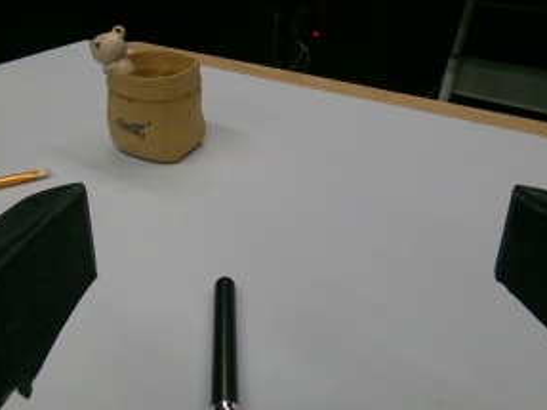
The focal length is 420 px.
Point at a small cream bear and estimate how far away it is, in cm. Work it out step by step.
Pixel: (109, 46)
Edge pixels: (92, 55), (126, 47)
Span in the image = √((126 - 92)² + (55 - 47)²) = 35 px
True span ≈ 2.6 cm
Depth = focal length · true span / span in the image = 420 · 2.6 / 35 = 31.2 cm
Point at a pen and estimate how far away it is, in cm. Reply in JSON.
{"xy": [18, 178], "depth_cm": 32.5}
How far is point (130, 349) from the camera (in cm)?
20.4
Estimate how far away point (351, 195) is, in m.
0.32
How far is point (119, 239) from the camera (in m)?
0.27
